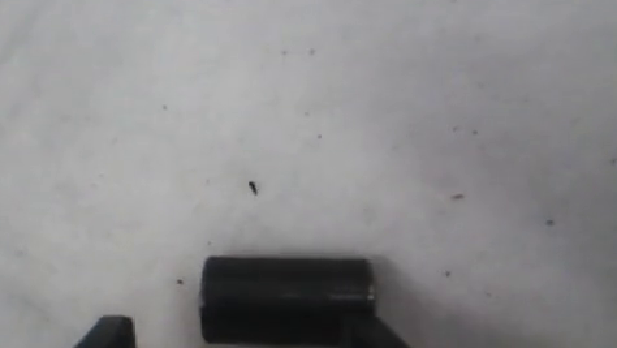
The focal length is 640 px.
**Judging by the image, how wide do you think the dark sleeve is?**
Approx. 1.7 centimetres.

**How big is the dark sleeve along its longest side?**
Approx. 3.3 centimetres.

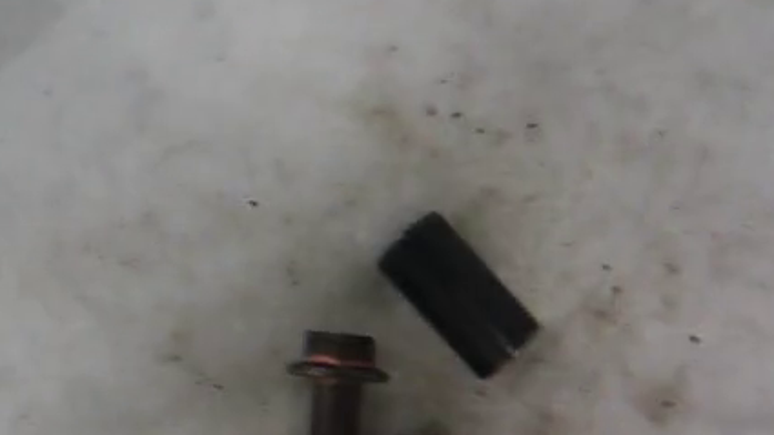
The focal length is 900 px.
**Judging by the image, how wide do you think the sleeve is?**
Approx. 1.7 centimetres.

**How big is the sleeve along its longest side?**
Approx. 3.5 centimetres.

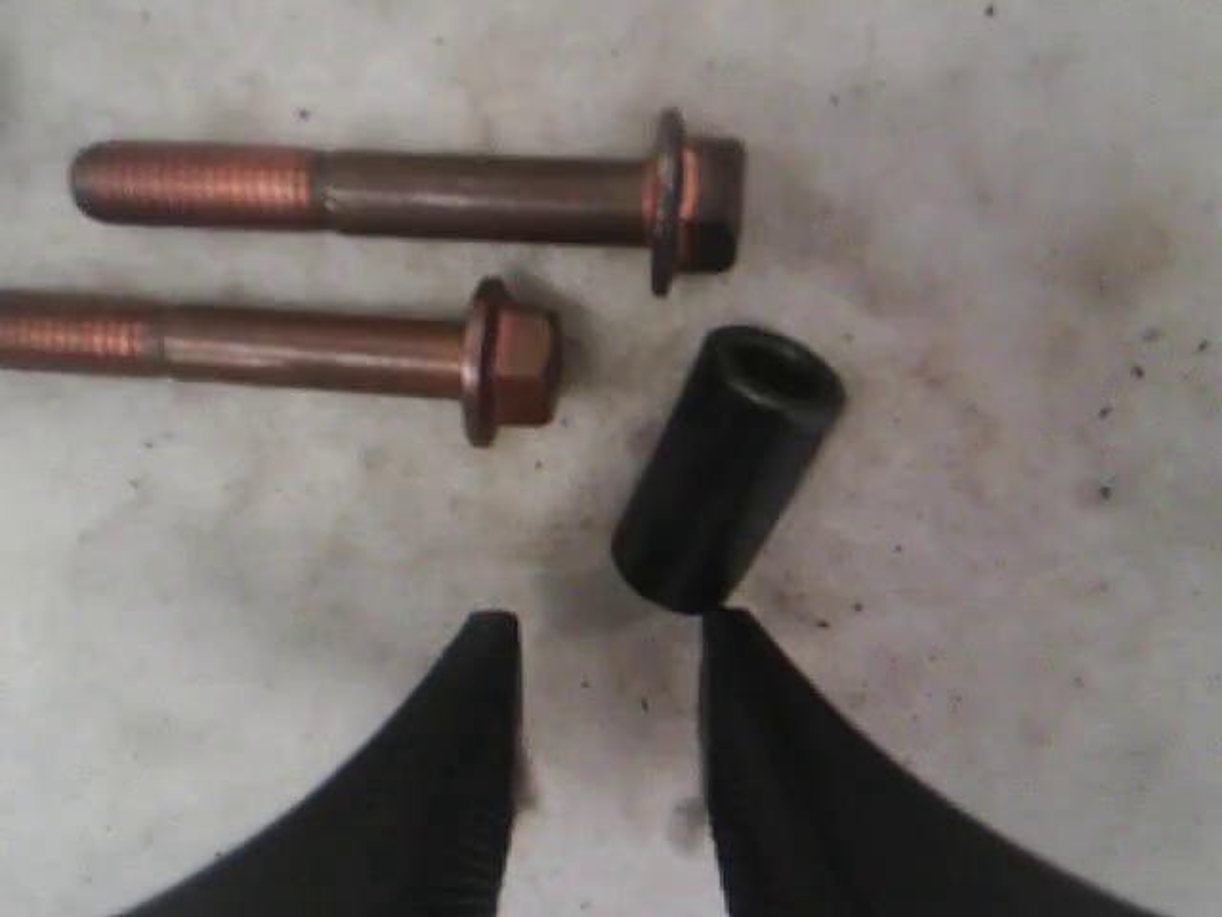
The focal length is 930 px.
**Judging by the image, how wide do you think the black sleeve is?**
Approx. 1.9 centimetres.

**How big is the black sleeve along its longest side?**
Approx. 4.0 centimetres.

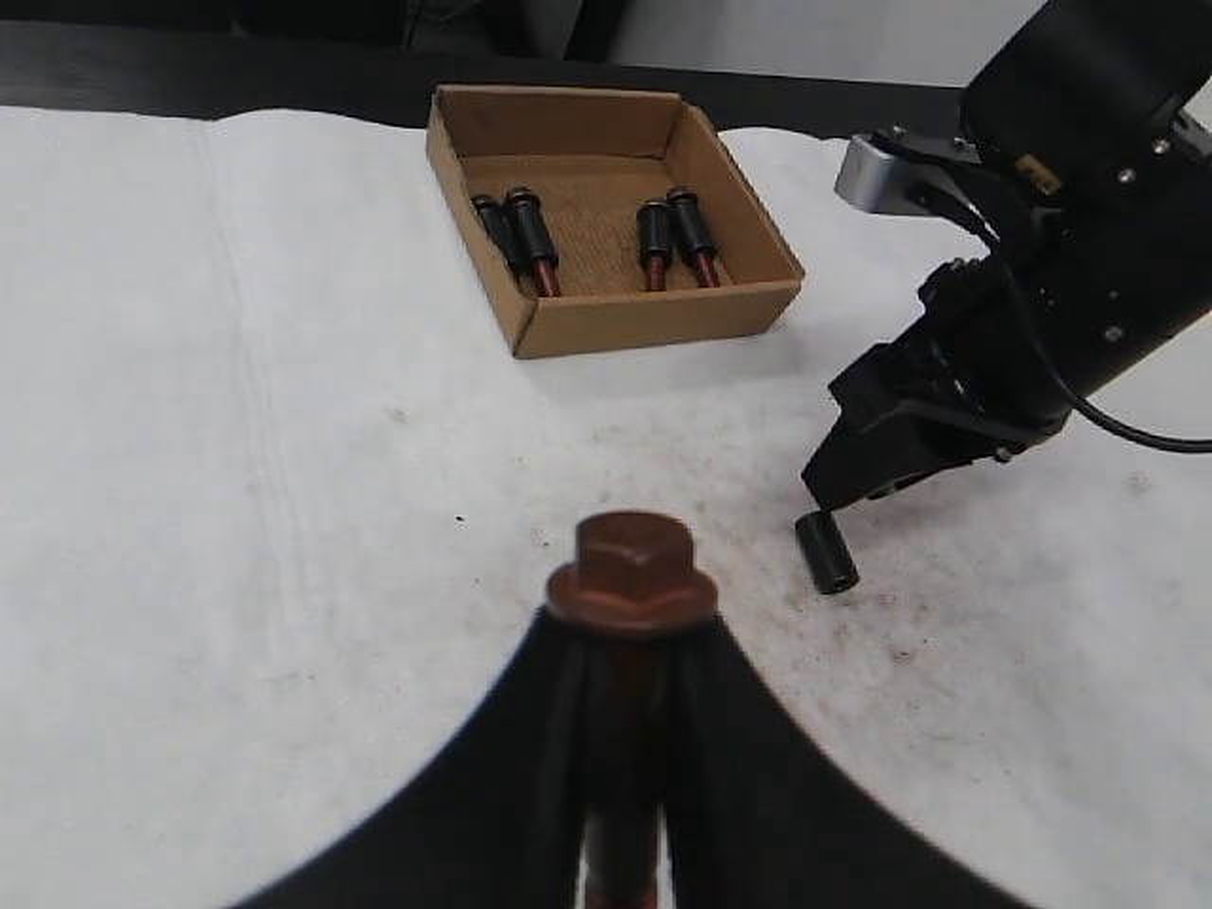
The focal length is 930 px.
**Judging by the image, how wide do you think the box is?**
Approx. 16.7 centimetres.

